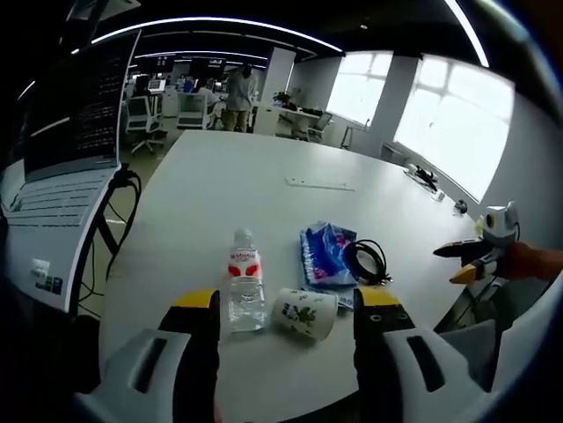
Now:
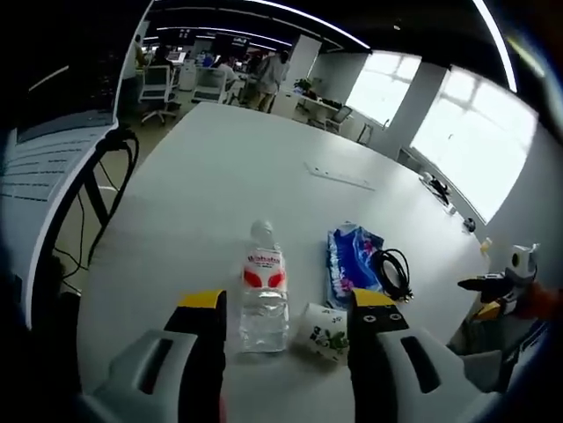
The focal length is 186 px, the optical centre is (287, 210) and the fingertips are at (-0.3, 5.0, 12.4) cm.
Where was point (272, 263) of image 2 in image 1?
[248, 258]
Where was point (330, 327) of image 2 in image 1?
[297, 303]
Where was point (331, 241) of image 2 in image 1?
[303, 239]
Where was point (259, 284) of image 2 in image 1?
[238, 273]
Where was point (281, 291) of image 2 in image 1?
[257, 278]
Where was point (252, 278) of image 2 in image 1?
[234, 270]
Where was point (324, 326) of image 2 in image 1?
[292, 303]
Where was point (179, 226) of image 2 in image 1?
[177, 240]
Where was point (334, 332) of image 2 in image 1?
[301, 307]
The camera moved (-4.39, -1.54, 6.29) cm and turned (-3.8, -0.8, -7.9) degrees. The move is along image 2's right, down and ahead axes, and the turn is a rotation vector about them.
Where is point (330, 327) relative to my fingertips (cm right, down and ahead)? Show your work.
Match in image 1: (297, 303)
Lens distortion: too large to triangulate
Estimated depth ≈ 16.3 cm
Right of the camera ≈ 4.5 cm
Down from the camera ≈ 12.3 cm
Offset = (right, down, depth) - fingertips = (4.5, 12.3, 16.3) - (-0.3, 5.0, 12.4) = (4.8, 7.3, 3.9) cm
If I closed now, would that point be between the fingertips? no
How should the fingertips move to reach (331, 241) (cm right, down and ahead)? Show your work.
Match in image 1: (303, 239)
Lens distortion: small
Corrected for the turn = (303, 239) rotated by (3.8, 0.8, 7.9) degrees = (302, 229)
Shift in x = 302 - 331 = -29 px
Pixels from centre = 302 - 287 = 15 px
Depth = (focal length * move right - pixels from centre * move ahead) / shift = (186 * (-4.39) - 15 * 6.29) / (-29) = (-816.54 - 94.35) / (-29) = -910.89 / (-29) = 31.4 cm
Right of the camera ≈ 7.7 cm
Down from the camera ≈ 5.4 cm
Offset = (right, down, depth) - fingertips = (7.7, 5.4, 31.4) - (-0.3, 5.0, 12.4) = (8.0, 0.4, 19.0) cm
If I closed now, would that point be between the fingertips? no
